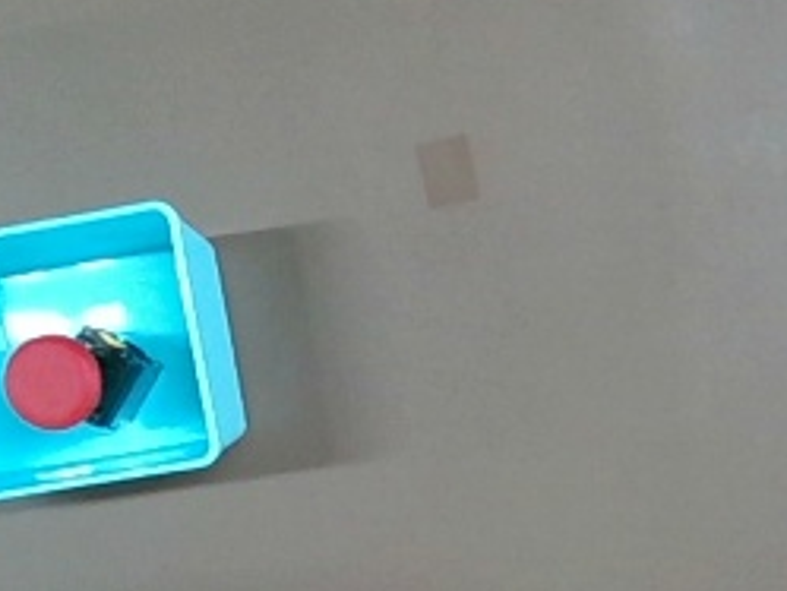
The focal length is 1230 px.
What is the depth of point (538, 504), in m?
0.57
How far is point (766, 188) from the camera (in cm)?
55.4
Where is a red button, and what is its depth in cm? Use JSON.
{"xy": [52, 377], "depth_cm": 48.7}
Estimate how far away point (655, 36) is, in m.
0.55
